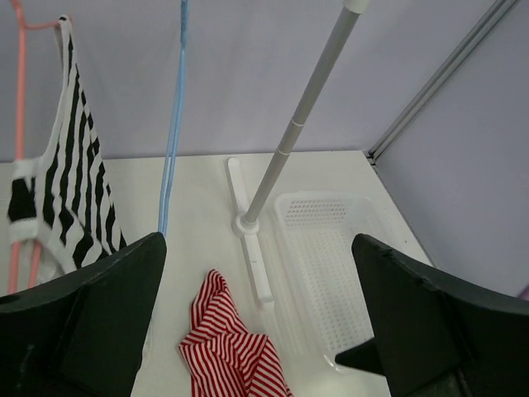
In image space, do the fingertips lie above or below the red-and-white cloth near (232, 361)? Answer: above
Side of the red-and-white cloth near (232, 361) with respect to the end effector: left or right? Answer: left
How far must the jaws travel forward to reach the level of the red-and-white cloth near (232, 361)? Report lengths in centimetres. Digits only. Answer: 5.7
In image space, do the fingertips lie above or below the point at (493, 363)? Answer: above
